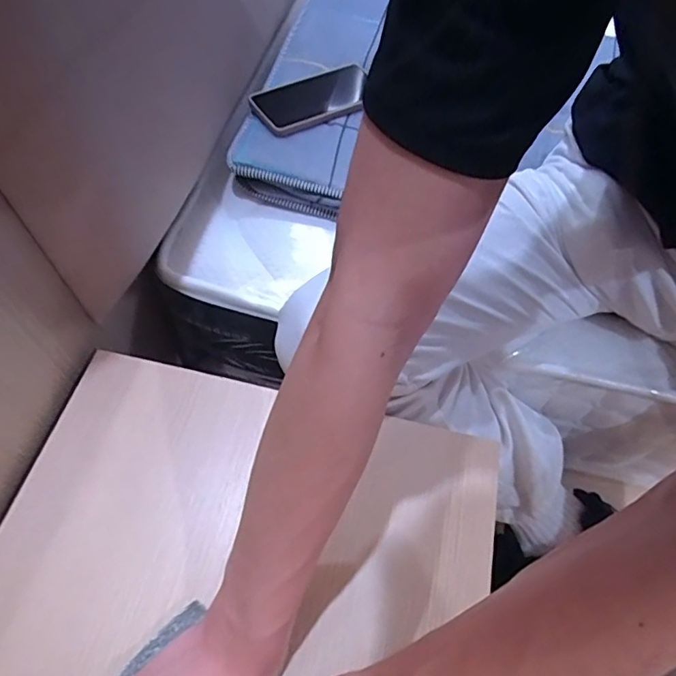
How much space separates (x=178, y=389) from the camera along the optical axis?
1.609 ft

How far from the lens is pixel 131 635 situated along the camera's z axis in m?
0.384

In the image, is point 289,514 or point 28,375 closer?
point 289,514

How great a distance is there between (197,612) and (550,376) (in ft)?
1.338

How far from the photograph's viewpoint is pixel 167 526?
429mm

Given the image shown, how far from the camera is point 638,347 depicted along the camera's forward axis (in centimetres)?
55.4

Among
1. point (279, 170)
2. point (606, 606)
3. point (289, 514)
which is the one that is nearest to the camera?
point (606, 606)

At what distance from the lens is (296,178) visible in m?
0.577

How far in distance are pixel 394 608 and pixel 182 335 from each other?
1.374 ft

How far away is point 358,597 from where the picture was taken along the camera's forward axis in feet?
1.312

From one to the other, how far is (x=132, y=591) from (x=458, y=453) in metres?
0.296

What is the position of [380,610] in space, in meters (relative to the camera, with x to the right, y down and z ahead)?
(0.034, 0.215, 0.397)

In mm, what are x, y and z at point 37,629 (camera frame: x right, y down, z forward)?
(-228, 221, 382)

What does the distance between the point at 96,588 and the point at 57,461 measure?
0.374ft

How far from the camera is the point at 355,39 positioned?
697 mm

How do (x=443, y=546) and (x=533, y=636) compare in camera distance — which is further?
(x=443, y=546)

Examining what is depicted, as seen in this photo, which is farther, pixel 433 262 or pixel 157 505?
pixel 157 505

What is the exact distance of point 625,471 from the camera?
27.22 inches

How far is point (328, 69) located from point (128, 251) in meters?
0.376

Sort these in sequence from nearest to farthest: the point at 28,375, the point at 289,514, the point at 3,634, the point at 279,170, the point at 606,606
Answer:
the point at 606,606, the point at 289,514, the point at 3,634, the point at 28,375, the point at 279,170

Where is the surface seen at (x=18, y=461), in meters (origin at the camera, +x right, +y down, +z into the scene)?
(-0.280, 0.108, 0.443)

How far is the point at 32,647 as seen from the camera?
376 mm

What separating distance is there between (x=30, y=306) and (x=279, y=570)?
0.298m
